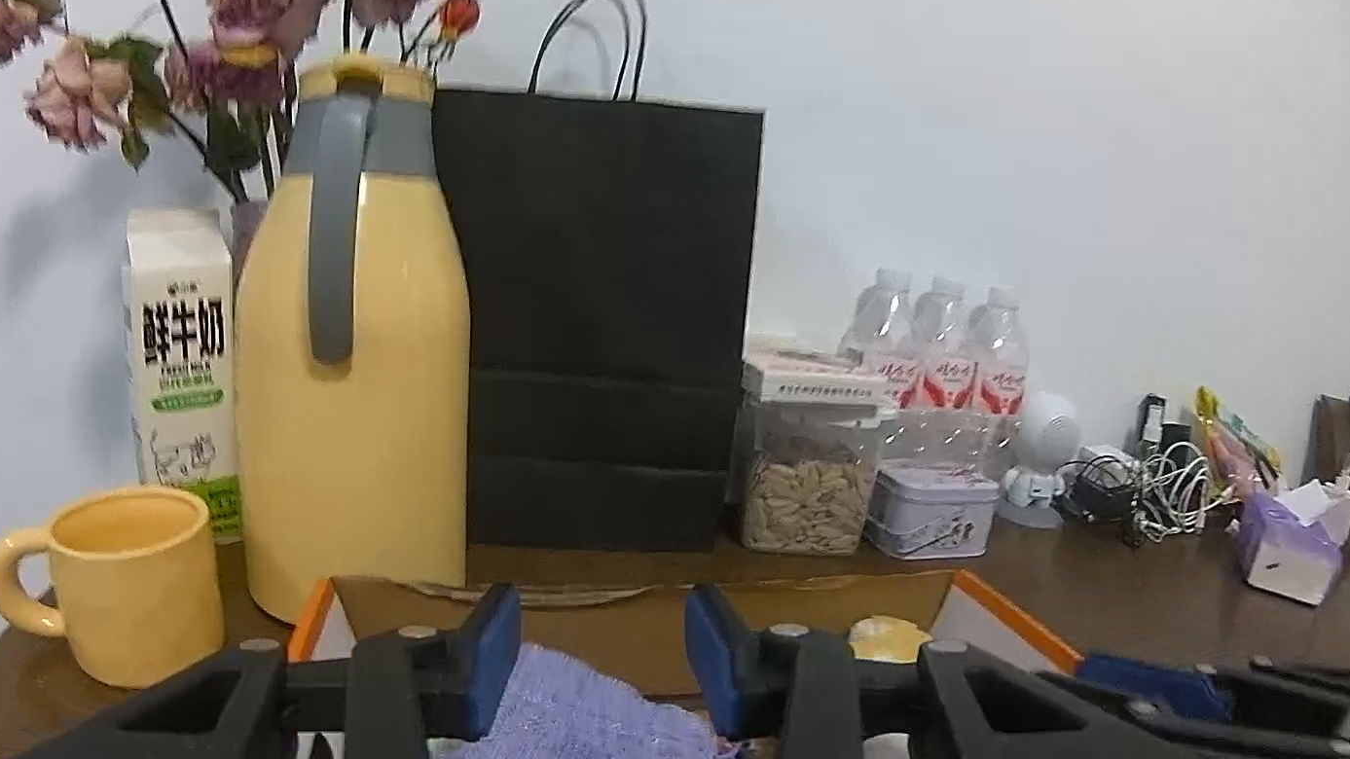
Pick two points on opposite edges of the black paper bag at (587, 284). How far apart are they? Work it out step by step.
Actual span ≈ 32.5 cm
Endpoints: (567, 549), (601, 100)
Apparent span = √((601 - 567)² + (549 - 100)²) = 450 px
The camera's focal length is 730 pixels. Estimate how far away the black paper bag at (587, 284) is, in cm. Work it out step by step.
Depth = focal length · actual span / apparent span = 730 · 32.5 / 450 = 52.7 cm
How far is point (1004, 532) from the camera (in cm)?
61.7
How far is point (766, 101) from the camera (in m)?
0.58
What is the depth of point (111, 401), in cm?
58.3
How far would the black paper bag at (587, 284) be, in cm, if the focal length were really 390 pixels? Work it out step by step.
Depth = focal length · actual span / apparent span = 390 · 32.5 / 450 = 28.2 cm
